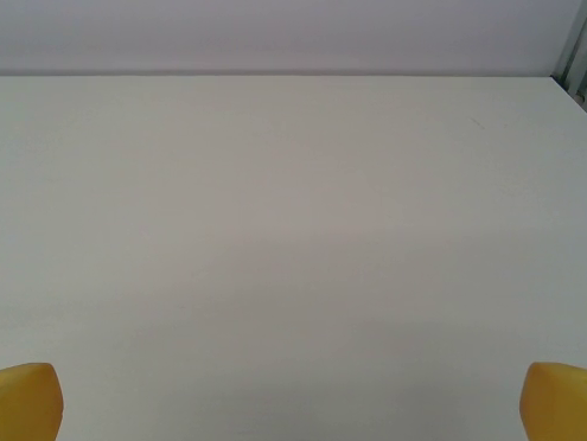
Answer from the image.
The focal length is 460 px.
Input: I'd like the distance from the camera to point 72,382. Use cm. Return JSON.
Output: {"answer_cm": 19.8}
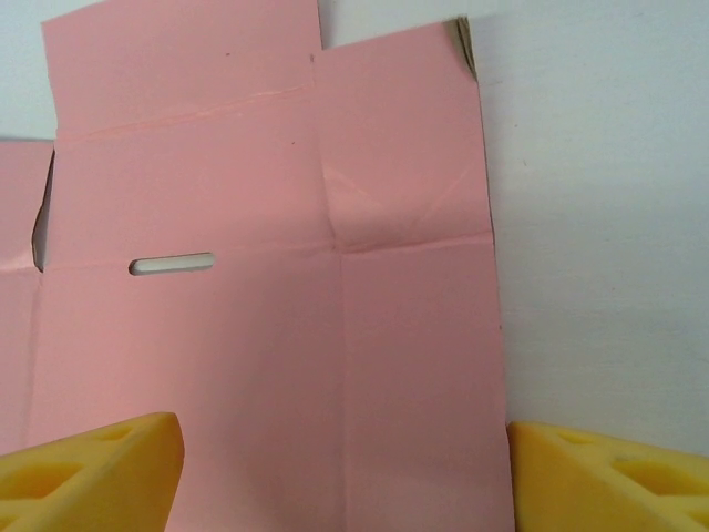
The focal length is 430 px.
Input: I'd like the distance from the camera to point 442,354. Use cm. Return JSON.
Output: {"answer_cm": 8.9}
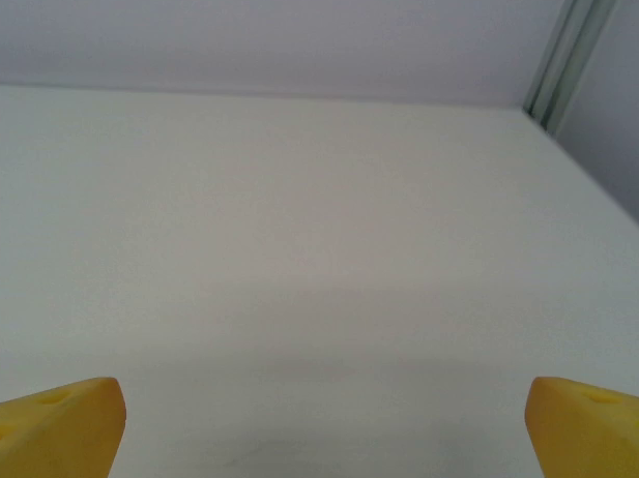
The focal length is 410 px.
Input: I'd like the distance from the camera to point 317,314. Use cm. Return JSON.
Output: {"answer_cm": 23.1}
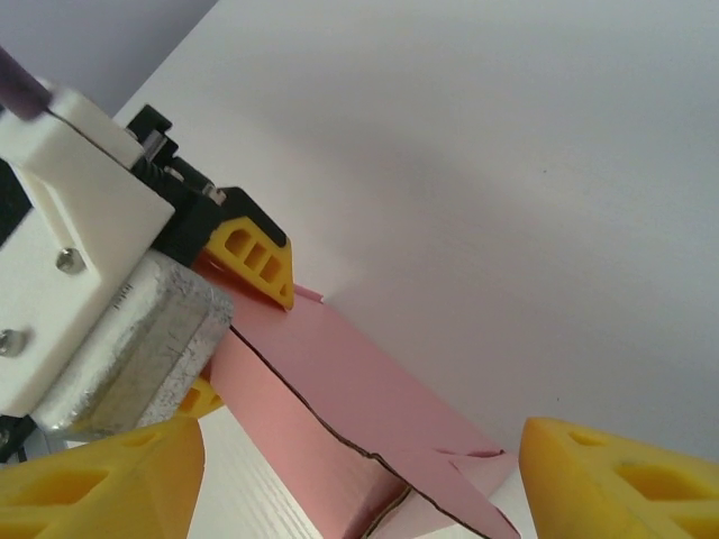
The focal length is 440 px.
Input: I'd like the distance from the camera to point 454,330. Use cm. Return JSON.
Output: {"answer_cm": 25.2}
